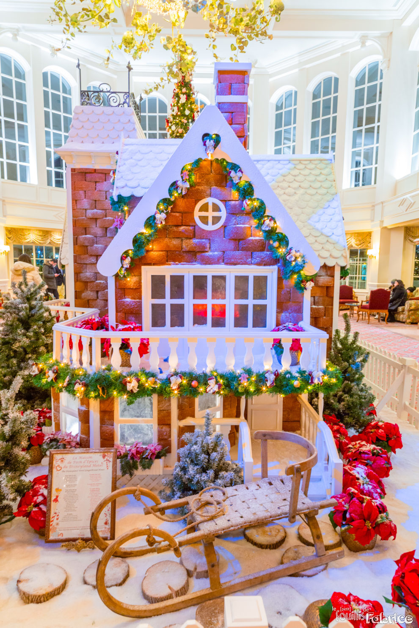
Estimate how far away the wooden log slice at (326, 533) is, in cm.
312.9
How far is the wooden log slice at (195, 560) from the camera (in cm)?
284.4
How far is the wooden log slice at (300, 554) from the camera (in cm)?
288.8
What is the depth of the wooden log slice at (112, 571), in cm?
270.7
